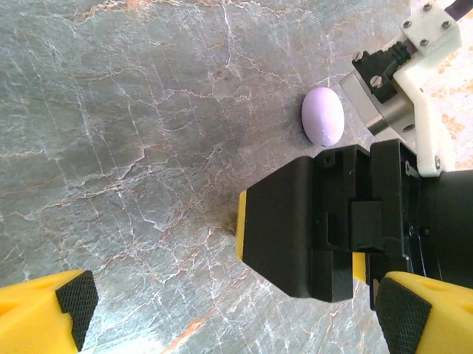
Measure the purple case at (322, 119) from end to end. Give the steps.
True span ≈ 4.8 cm
Opposite edges: (322, 87), (322, 146)
Apparent span = 146 - 87 = 59 px
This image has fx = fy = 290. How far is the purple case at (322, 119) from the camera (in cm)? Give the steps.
Depth = focal length × true span / apparent span = 290 × 4.8 / 59 = 23.6 cm
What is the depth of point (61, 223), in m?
0.11
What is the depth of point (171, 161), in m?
0.15
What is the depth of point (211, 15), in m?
0.17
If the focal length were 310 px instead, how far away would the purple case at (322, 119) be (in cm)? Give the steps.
Depth = focal length × true span / apparent span = 310 × 4.8 / 59 = 25.2 cm
